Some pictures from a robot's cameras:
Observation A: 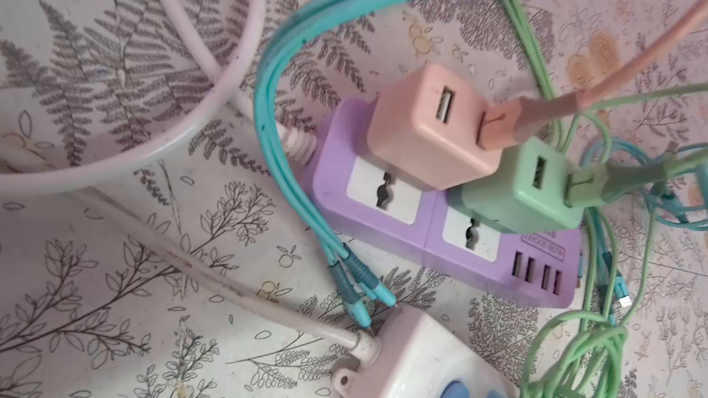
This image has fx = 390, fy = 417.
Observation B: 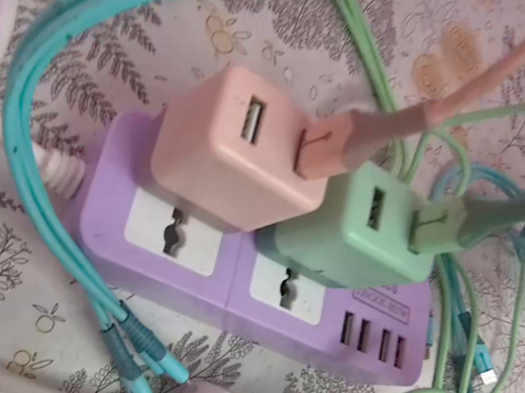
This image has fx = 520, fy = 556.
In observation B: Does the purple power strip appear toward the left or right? Right.
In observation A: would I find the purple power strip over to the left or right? Right.
